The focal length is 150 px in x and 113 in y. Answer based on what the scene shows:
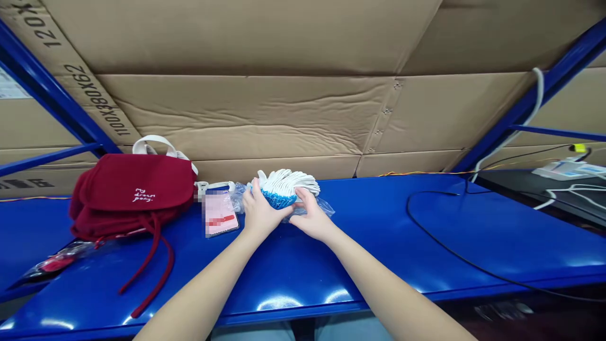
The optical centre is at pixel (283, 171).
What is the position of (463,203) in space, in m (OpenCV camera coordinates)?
(0.521, 0.125, 0.432)

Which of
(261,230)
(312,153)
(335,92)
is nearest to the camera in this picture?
(261,230)

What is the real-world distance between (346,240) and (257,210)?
0.177m

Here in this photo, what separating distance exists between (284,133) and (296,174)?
0.552 ft

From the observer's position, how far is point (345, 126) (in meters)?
0.434

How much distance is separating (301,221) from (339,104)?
1.275ft

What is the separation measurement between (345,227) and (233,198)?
317 millimetres

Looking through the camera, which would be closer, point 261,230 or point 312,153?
point 261,230

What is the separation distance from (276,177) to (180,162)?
272mm

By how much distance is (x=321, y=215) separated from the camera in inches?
11.04

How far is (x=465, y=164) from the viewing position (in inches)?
23.82

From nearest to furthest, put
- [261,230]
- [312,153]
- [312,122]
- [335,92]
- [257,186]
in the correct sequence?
[261,230], [257,186], [335,92], [312,122], [312,153]

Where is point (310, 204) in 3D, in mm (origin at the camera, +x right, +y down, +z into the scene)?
(53, 87, 295)

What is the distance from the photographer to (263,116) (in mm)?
406

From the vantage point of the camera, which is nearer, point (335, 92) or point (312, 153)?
point (335, 92)

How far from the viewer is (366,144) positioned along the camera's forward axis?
485 millimetres

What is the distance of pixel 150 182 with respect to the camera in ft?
1.176

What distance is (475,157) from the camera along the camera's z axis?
0.573 metres

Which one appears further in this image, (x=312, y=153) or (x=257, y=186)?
(x=312, y=153)

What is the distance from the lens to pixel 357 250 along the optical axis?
0.239m

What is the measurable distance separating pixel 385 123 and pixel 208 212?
629 millimetres

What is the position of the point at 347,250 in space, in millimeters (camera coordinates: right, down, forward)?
(103, 168, 239)

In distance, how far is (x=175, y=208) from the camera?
0.368m
